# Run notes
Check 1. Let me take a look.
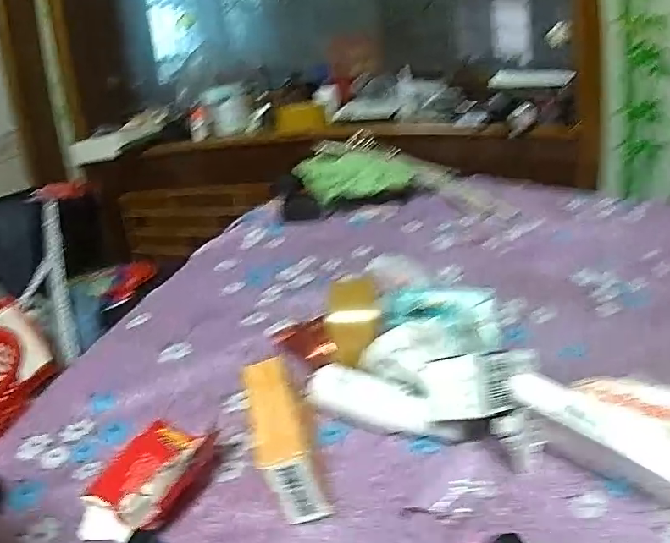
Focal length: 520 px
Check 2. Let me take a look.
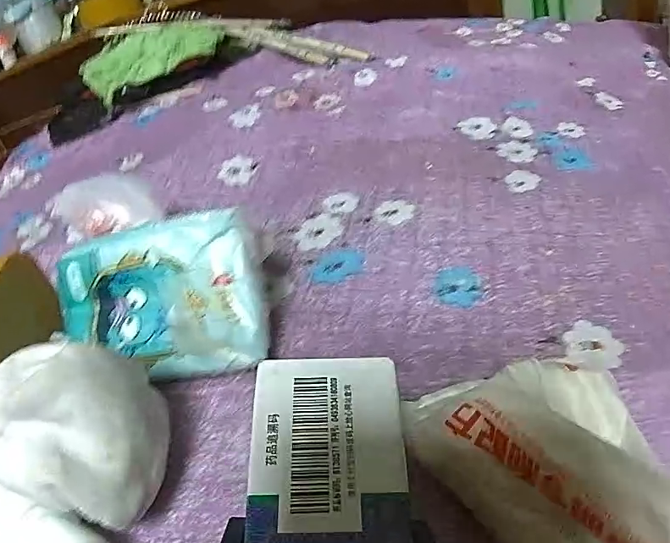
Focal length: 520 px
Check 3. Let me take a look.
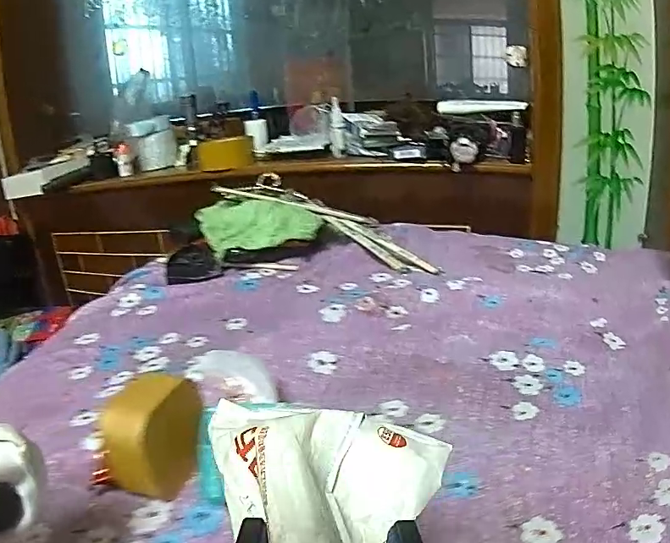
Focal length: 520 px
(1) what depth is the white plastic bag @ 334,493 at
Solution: 11.3 centimetres
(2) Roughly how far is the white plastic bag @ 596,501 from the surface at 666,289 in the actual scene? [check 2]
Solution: 12.7 centimetres
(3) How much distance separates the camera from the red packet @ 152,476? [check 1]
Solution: 27.2 centimetres
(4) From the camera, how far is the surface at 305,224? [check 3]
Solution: 63.8 centimetres
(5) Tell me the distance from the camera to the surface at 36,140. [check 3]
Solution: 121.5 centimetres
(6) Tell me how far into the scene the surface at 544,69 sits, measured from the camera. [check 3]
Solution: 76.0 centimetres
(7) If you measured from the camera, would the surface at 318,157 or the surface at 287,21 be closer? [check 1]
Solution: the surface at 318,157
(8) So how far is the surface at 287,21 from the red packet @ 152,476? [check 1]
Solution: 112.3 centimetres
